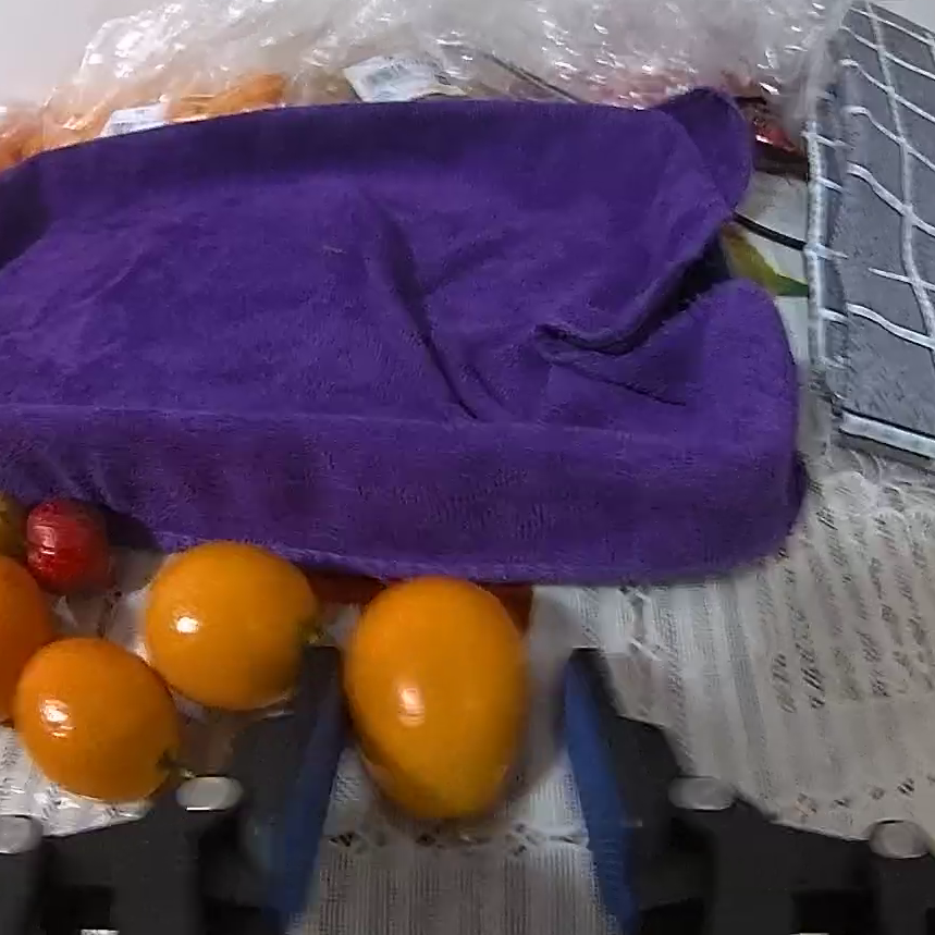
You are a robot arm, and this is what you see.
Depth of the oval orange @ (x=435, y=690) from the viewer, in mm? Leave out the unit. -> 99
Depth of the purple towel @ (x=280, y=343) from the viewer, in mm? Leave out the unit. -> 196
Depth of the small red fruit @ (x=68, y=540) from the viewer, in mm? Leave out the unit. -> 134
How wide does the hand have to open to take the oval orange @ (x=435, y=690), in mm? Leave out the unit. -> 29
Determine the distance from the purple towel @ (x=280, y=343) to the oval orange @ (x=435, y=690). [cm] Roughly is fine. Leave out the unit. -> 13
